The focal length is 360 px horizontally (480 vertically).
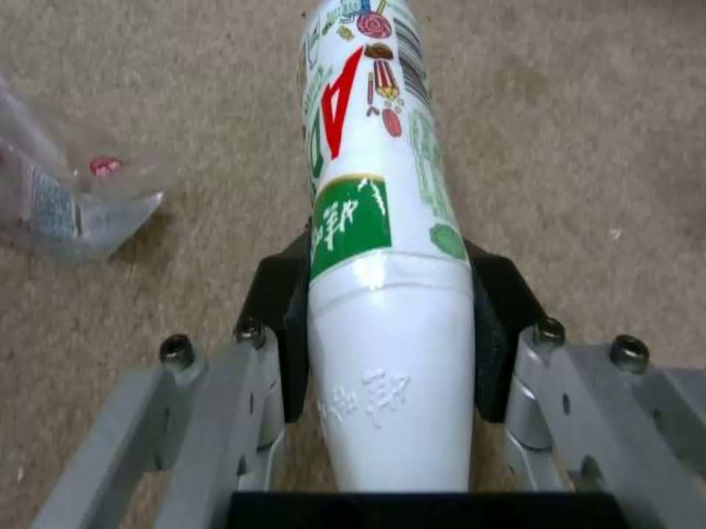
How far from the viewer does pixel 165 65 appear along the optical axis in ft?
0.627

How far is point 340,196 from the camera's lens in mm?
103

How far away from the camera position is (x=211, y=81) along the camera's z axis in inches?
7.41

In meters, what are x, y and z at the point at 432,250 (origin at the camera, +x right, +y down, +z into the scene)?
(0.020, -0.004, 0.095)

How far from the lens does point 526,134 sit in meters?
0.193

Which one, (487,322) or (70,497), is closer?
(70,497)

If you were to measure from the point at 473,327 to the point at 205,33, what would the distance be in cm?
19.5

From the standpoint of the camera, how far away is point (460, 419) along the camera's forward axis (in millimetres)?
90

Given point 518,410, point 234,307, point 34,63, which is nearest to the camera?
point 518,410

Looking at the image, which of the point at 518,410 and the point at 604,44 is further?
the point at 604,44

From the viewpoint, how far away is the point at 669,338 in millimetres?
153

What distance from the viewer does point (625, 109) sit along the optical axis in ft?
0.677

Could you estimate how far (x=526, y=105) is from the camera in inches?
7.94

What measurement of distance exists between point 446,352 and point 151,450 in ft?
0.222

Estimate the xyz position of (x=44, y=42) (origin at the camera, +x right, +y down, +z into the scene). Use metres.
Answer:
(-0.170, -0.093, 0.191)

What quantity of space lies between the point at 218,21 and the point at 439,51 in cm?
13.2

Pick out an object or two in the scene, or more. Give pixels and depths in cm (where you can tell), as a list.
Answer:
- white bottle (382, 243): 9.3 cm
- clear wrapper (67, 206)

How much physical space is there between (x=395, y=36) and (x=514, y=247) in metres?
0.090
